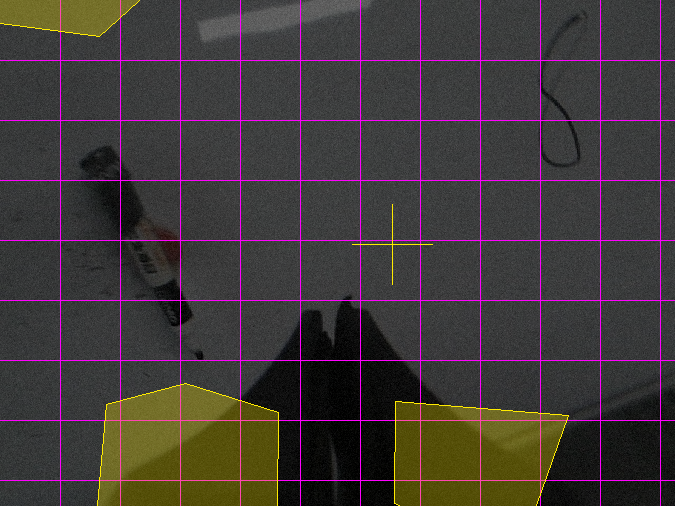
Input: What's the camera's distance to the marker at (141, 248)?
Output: 29.3 centimeters
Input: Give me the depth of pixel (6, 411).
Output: 32.6 centimeters
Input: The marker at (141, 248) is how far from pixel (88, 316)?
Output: 6.8 centimeters
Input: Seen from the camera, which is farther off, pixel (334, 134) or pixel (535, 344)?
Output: pixel (535, 344)
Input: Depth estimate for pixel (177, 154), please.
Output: 30.9 centimeters
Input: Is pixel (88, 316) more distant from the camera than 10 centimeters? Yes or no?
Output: yes
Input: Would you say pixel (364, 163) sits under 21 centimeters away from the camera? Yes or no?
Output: no
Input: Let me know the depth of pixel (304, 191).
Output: 33.7 centimeters
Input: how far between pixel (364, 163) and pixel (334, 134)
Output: 2.9 centimeters
